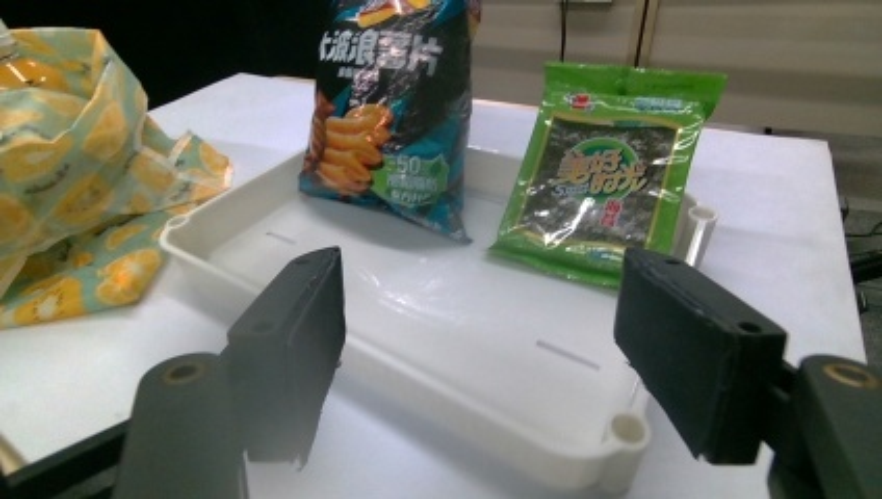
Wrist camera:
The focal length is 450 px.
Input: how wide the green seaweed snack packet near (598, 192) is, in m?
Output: 0.103 m
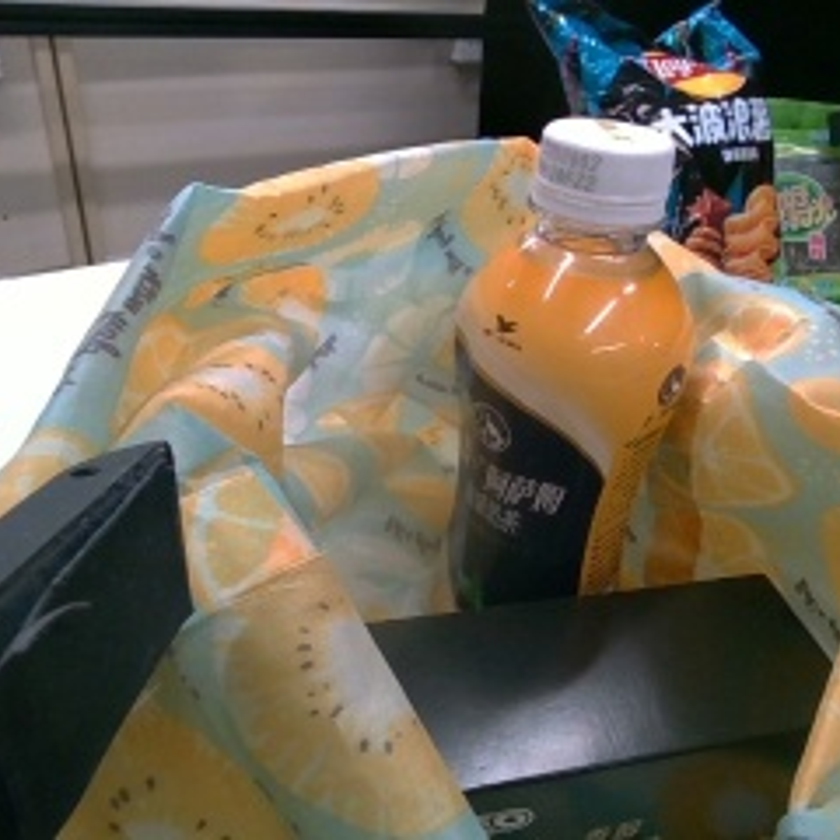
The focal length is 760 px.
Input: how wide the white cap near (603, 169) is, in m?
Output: 0.028 m
